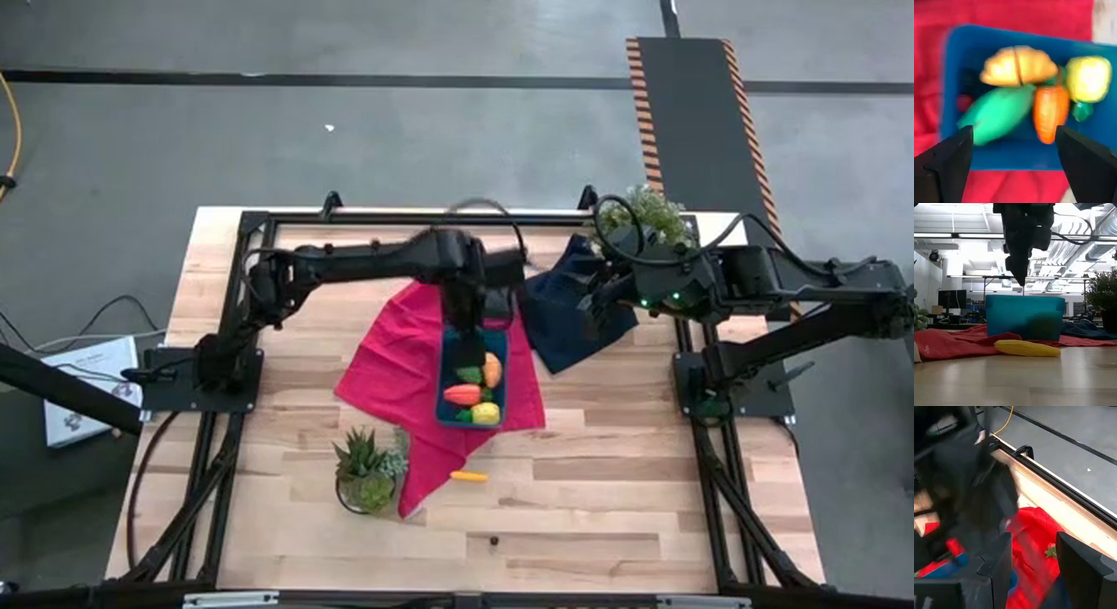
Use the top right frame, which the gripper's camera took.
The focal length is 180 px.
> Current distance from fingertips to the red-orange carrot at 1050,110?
Roughly 9.1 cm.
